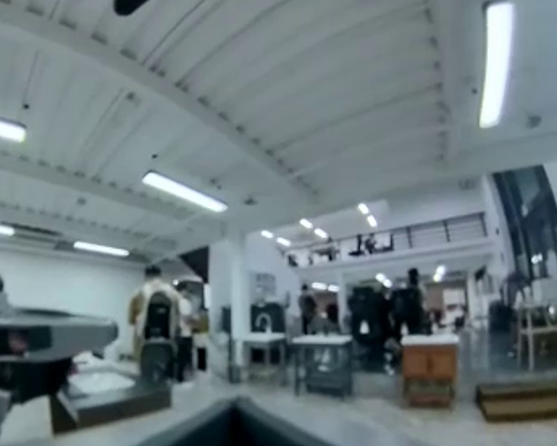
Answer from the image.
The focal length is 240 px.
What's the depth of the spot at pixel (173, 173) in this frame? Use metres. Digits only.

2.970

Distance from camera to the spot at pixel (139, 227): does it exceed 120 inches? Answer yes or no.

yes

